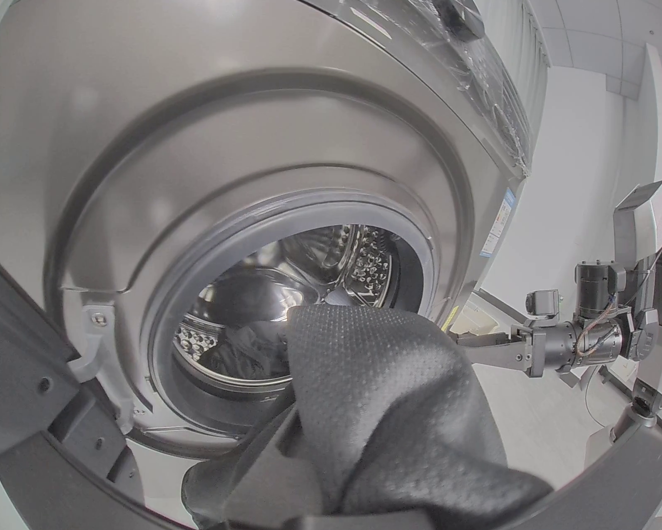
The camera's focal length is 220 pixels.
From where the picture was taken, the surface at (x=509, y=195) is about two hundred sixty millimetres away.
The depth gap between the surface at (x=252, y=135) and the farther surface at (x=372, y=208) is fifty-five millimetres.
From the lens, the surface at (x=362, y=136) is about one hundred twenty-seven millimetres away.
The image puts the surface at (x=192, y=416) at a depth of one hundred sixty-nine millimetres.
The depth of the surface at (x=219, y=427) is one hundred ninety-nine millimetres.
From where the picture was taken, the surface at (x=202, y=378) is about two hundred thirty-four millimetres away.
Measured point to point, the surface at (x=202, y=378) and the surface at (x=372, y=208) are two hundred eighty-two millimetres apart.
